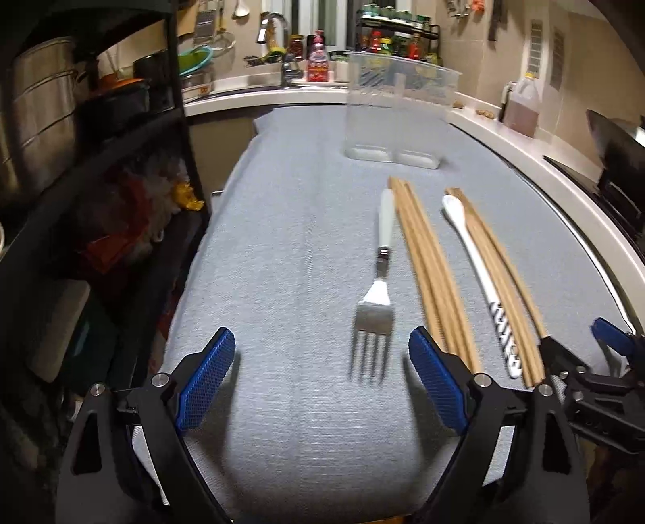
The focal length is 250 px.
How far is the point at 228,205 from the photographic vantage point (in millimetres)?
237

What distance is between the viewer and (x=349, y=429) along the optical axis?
9.8 centimetres

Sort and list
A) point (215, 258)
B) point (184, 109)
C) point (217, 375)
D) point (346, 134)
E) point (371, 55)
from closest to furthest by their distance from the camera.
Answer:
point (217, 375), point (215, 258), point (371, 55), point (346, 134), point (184, 109)

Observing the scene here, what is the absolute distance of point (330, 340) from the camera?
0.440 ft

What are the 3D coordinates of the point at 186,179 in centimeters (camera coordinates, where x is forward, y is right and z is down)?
(73.3, -47.5, -28.5)

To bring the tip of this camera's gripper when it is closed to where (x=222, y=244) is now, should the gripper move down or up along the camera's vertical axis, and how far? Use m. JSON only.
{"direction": "up", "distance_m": 0.049}

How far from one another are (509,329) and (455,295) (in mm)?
50

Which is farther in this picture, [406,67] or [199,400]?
[406,67]

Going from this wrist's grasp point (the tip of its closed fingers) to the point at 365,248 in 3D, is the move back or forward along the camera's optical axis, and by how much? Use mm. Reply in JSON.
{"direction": "forward", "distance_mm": 61}

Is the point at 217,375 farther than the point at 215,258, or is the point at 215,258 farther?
the point at 215,258

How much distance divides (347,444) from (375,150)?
1.105ft

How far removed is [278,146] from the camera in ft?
1.19

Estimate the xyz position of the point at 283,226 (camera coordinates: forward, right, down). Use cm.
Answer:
(20.8, -3.4, -3.0)

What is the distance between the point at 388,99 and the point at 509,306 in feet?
0.91

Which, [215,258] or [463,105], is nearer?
[215,258]

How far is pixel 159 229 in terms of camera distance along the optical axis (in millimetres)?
683

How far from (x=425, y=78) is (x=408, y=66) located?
1.13 inches

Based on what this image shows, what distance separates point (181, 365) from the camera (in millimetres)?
77

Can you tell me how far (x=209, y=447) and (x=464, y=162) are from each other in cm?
48.2

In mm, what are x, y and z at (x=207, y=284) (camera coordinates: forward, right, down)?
(161, -81, 16)

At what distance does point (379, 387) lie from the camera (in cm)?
11.4

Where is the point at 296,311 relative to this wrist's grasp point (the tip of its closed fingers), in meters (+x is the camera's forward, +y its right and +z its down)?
(0.017, -0.016, -0.005)

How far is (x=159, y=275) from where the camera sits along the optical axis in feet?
1.90

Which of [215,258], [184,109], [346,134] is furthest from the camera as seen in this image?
[184,109]

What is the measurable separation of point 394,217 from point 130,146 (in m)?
0.56

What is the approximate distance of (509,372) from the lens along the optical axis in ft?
0.37

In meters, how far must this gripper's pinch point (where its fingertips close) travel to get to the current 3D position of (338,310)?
0.02
